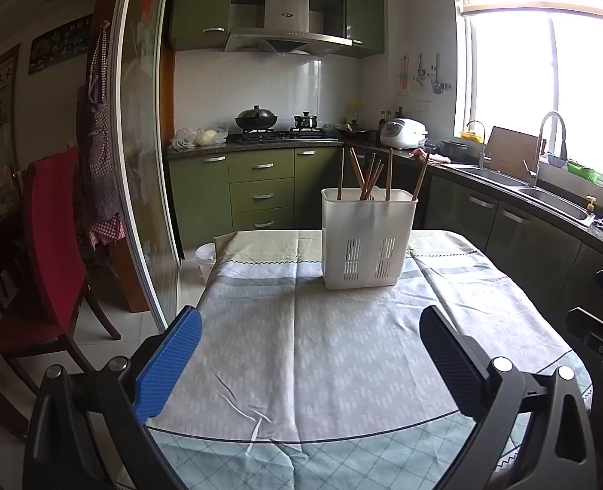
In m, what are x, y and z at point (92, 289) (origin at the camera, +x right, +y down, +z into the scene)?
(-1.490, 0.332, 1.429)

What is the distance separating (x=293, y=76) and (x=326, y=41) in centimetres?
53.1

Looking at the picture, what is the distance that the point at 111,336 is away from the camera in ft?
3.543

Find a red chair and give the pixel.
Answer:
(50, 246)

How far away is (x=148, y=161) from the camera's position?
40.97 inches

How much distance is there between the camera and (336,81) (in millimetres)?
2115

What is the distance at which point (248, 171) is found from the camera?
1.710 meters

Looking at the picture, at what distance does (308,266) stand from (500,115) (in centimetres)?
166.4

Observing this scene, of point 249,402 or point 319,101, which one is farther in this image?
point 319,101

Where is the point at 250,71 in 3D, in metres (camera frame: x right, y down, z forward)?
(-0.438, -1.444, 1.833)

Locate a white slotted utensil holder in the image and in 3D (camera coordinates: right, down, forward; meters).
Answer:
(368, 239), at (0.100, -0.008, 0.388)

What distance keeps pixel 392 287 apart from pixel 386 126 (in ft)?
4.974

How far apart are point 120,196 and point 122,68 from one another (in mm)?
424

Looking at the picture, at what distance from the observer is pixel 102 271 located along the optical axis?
5.234 ft

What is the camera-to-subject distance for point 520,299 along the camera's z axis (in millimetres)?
367

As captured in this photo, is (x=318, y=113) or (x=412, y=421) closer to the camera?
(x=412, y=421)

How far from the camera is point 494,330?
1.037ft

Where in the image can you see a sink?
(545, 199)

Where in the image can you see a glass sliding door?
(140, 168)

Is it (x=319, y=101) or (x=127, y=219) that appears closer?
(x=127, y=219)

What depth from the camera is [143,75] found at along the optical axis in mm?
838
